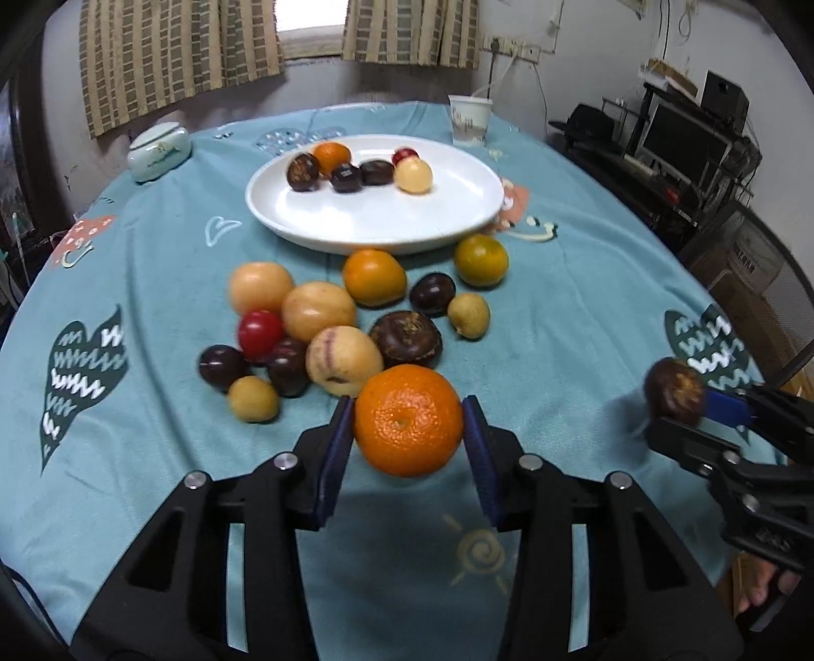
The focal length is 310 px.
Which is more compact in actual size, the bright orange mandarin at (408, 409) or the glossy dark plum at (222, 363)?
The glossy dark plum
The white plate at (394, 221) is the target. Which way does the glossy dark plum have to move in the image to reach it, right or left?
Right
Toward the shiny red tomato at (261, 331): must the white plate at (394, 221) shift left or right in the frame?
Left
If the gripper picked up the glossy dark plum, would it bring it closer to the camera or farther from the camera to place it at the white plate at (394, 221)?
Farther
The white plate at (394, 221) won't move. To reach it, does the shiny red tomato at (261, 331) go up or down in the image?
Up
Is the shiny red tomato at (261, 331) farther from the camera or closer to it than the bright orange mandarin?
Farther
